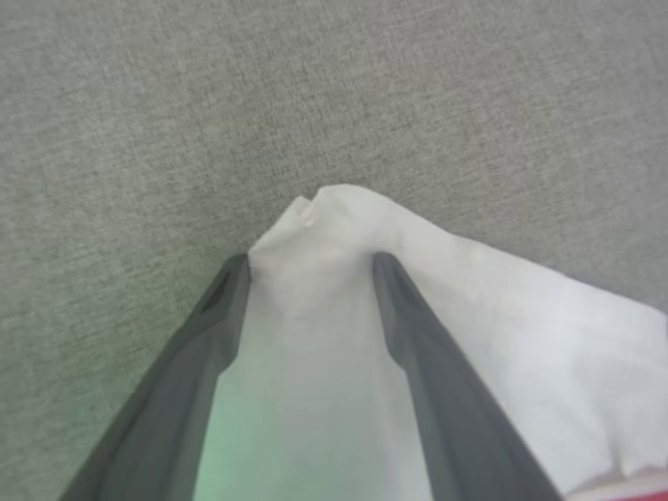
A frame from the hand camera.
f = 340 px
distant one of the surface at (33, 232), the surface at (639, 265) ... the surface at (639, 265)
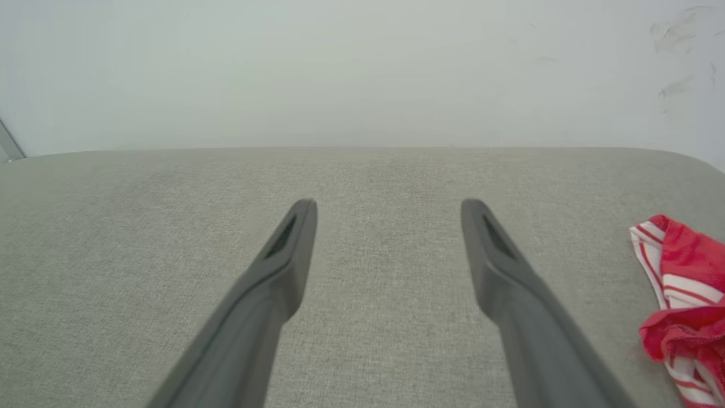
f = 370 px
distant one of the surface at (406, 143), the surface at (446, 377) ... the surface at (406, 143)
